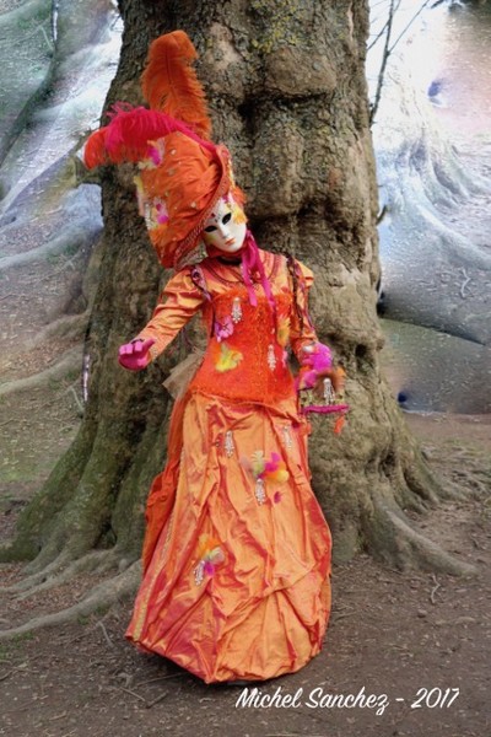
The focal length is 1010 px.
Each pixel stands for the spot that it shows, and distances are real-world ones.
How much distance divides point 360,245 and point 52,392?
14.7ft

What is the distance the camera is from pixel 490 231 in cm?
920

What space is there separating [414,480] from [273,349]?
1.69m

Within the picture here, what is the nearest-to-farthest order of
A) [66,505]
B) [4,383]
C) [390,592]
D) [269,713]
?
[269,713] → [390,592] → [66,505] → [4,383]

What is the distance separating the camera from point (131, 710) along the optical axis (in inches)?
131

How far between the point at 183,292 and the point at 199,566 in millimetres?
894

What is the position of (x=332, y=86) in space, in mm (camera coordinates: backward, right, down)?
(-4121, 352, -1147)

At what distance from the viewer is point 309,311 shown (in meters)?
4.25

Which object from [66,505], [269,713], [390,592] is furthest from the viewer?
[66,505]

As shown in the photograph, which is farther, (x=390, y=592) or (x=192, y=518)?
(x=390, y=592)

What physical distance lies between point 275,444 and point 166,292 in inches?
24.7

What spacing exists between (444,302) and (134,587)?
206 inches

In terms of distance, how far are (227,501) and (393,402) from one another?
5.48 ft

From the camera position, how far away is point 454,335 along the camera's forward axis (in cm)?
845

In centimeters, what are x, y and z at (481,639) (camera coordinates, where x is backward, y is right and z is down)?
(-365, 85, 98)

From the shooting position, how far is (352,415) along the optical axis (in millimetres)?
4391

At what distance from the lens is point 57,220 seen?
36.4 ft

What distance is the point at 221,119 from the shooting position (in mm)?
4105

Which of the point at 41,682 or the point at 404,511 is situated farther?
the point at 404,511

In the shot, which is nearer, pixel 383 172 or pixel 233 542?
pixel 233 542

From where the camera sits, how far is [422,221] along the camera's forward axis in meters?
9.11

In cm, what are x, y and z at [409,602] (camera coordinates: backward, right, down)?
(-394, 64, 91)

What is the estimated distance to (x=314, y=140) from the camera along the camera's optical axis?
4.15 metres
